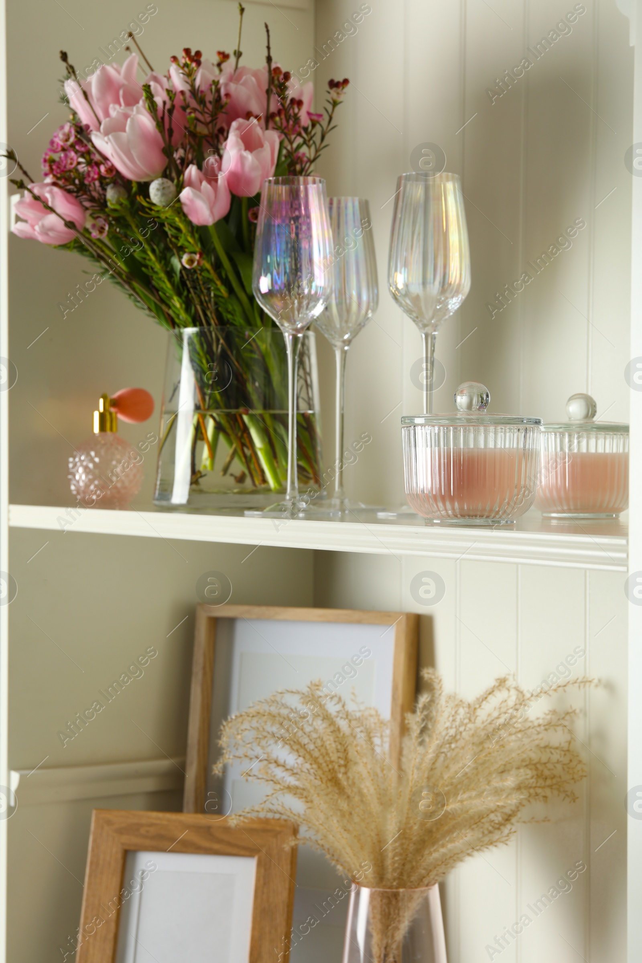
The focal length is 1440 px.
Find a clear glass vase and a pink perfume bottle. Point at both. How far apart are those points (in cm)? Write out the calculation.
Clear glass vase: pixel (235, 420), depth ≈ 115.0 cm
Pink perfume bottle: pixel (111, 453), depth ≈ 119.8 cm
Gap in the image plane ≈ 10.9 cm
Depth gap = 119.8 − 115.0 = 4.8 cm
Total distance = √(gap in the image plane² + depth gap²) = √(10.9² + 4.8²) = 11.9 cm
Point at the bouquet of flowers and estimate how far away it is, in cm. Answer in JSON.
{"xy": [189, 224], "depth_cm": 109.6}
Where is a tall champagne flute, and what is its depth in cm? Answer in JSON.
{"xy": [293, 278], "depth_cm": 103.1}
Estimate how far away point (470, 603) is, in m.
1.140
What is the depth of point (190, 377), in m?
1.153
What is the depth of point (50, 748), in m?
1.238
